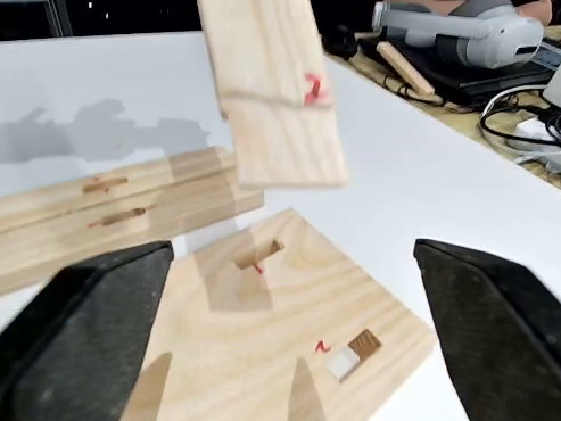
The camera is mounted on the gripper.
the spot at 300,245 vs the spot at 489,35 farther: spot at 489,35
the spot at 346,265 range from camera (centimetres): 22.2
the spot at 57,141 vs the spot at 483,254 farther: spot at 57,141
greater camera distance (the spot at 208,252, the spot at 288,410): spot at 208,252
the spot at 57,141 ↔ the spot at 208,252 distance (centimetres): 21.8
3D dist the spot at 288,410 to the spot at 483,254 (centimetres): 12.5
